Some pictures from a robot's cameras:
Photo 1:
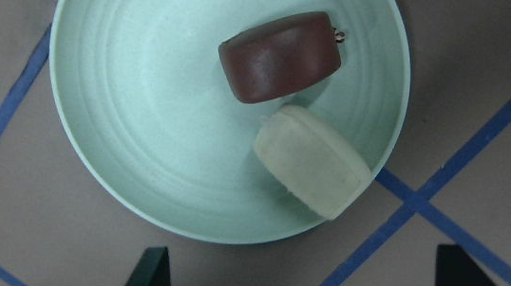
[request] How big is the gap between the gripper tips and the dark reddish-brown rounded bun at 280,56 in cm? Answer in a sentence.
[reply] Distance is 9.6 cm.
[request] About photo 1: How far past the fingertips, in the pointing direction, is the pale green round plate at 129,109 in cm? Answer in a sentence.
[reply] That'd be 11.2 cm.
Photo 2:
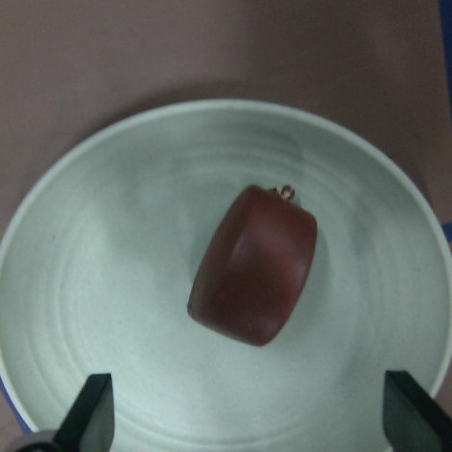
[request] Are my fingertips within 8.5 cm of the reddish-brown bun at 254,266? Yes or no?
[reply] Yes.
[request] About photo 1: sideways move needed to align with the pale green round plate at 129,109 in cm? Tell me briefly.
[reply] Probably 9.5 cm left.
